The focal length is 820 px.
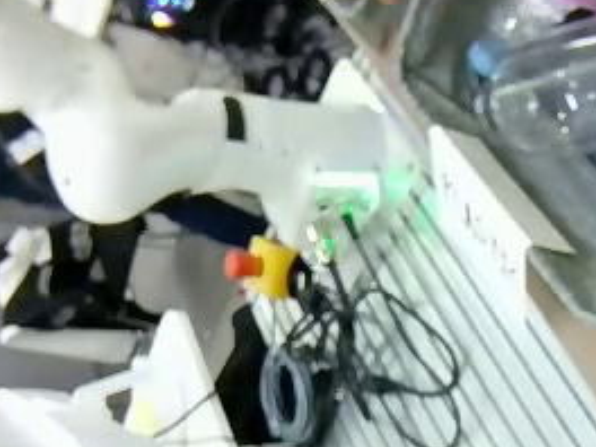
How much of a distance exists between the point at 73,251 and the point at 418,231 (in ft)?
8.04

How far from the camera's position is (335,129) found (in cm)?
98.3

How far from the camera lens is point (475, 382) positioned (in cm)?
83.9

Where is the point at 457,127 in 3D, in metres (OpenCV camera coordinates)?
(0.114, -0.071, 0.591)

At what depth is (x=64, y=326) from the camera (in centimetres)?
309.4

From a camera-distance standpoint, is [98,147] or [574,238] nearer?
[574,238]

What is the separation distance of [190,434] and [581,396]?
63.2cm

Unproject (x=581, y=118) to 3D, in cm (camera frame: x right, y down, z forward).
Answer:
(19.7, -7.8, 55.8)

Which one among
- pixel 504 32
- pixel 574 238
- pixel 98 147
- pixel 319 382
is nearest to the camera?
pixel 574 238

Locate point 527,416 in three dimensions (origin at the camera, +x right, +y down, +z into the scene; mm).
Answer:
(224, 188, 772)

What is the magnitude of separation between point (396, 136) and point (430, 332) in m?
0.24

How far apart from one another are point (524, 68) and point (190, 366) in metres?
0.74

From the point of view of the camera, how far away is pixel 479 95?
618 mm

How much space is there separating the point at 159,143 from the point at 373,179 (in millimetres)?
263

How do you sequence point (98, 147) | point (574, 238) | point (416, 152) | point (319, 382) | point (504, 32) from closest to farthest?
point (574, 238), point (504, 32), point (98, 147), point (416, 152), point (319, 382)

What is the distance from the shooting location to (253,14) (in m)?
2.62

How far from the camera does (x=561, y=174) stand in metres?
0.56

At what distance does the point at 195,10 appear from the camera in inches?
99.57

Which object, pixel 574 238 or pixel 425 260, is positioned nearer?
pixel 574 238

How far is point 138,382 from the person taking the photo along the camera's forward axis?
130.7 centimetres

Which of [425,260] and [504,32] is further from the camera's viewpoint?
[425,260]

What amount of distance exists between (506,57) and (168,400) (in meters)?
0.81

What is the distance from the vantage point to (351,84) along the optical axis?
3.496ft
